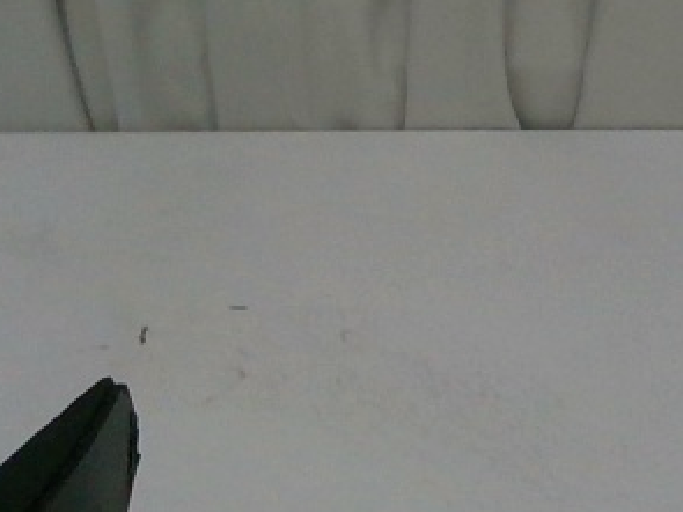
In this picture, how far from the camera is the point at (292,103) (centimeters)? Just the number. 59
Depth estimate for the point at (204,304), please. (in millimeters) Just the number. 528
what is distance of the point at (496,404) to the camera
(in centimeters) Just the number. 45
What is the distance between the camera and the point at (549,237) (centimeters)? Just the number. 58
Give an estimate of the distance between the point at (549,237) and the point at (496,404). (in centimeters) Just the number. 17
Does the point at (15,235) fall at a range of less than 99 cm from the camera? Yep
